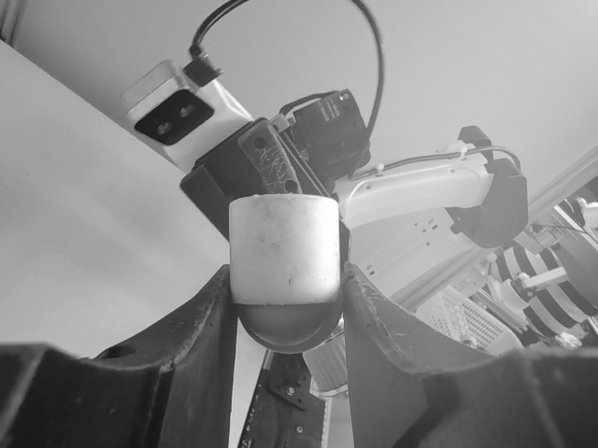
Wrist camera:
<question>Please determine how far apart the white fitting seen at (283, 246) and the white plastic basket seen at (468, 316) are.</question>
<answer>Straight line: 111.7 cm.</answer>
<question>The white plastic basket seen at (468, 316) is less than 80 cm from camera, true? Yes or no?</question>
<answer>no</answer>
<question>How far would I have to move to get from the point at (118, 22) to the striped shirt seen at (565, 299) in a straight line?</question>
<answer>Around 162.5 cm.</answer>
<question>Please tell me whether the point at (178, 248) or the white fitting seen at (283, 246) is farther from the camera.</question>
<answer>The point at (178, 248) is the more distant one.</answer>
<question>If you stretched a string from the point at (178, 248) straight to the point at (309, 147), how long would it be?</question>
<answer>Looks like 40.8 cm.</answer>
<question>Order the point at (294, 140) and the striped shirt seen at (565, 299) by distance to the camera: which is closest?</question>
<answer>The point at (294, 140) is closer to the camera.</answer>
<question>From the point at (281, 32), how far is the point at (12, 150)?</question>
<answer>The distance is about 47.9 cm.</answer>
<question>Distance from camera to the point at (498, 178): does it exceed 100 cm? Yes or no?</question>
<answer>no</answer>
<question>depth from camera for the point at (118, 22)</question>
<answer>Roughly 75.6 cm.</answer>
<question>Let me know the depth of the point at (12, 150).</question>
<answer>58.9 cm, roughly.</answer>
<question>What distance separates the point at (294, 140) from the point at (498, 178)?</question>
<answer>About 22.7 cm, straight-line.</answer>
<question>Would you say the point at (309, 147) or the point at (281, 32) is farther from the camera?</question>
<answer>Farther: the point at (281, 32)</answer>
